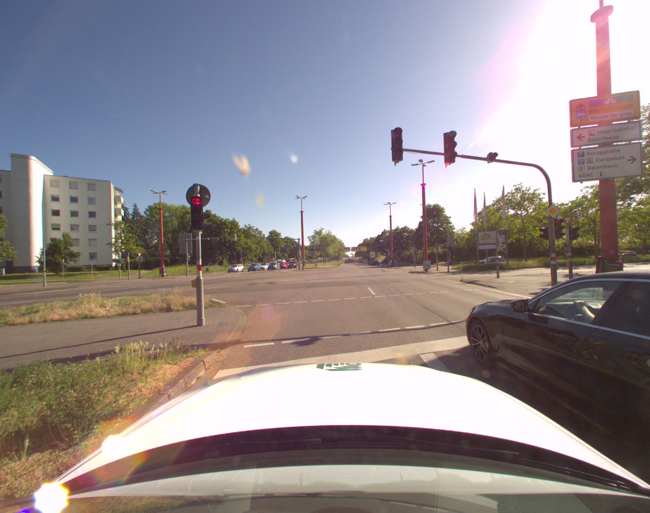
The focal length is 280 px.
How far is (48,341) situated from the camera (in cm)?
603

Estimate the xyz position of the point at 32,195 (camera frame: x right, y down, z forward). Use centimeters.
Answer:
(-5131, -1056, 5052)

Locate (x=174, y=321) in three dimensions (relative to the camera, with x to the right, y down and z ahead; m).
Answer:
(-4.07, 1.74, 7.64)

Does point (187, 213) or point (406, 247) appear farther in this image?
point (187, 213)

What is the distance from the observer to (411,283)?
1660 cm

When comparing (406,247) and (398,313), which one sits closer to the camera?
(398,313)

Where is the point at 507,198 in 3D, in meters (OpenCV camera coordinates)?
(24.96, -7.83, 36.49)

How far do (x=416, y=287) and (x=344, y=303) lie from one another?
6360 mm

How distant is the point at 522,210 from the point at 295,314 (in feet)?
130

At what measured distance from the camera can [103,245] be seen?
191ft

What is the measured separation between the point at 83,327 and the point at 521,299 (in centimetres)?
961

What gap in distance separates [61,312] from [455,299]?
13.1m

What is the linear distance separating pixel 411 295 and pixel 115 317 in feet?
35.1

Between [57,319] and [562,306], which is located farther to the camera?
[57,319]

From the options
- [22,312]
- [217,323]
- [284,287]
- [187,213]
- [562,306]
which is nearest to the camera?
[562,306]

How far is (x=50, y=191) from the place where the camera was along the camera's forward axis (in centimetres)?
5471

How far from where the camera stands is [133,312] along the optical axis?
30.0 feet

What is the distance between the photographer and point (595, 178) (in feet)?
30.3

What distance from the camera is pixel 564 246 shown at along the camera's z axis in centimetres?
7219

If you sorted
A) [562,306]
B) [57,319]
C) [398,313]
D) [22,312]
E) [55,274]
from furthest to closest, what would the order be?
1. [55,274]
2. [22,312]
3. [57,319]
4. [398,313]
5. [562,306]

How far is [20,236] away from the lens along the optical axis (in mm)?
49548

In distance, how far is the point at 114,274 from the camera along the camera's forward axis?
1912 inches

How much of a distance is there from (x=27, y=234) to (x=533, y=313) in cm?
7170
